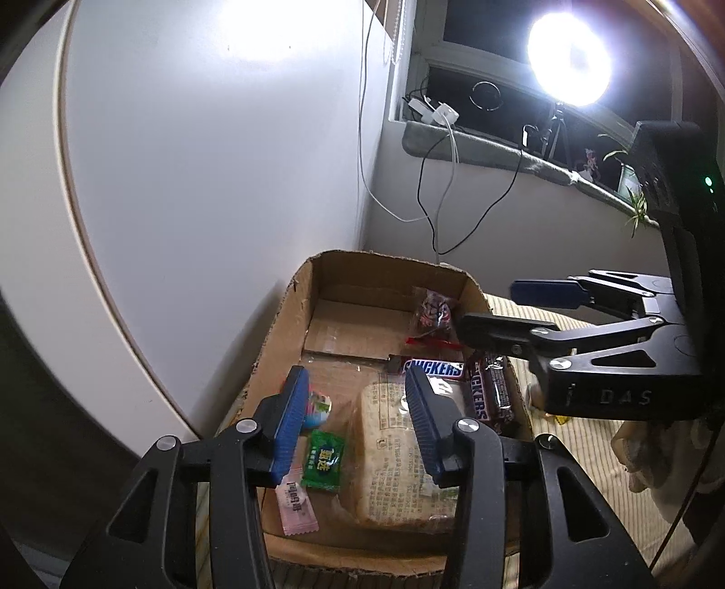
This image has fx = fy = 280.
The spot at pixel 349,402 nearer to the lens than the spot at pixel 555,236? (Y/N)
Y.
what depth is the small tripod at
0.500 m.
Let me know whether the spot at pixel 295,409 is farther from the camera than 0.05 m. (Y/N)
Y.
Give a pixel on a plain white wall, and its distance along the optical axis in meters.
204,181, 0.122 m
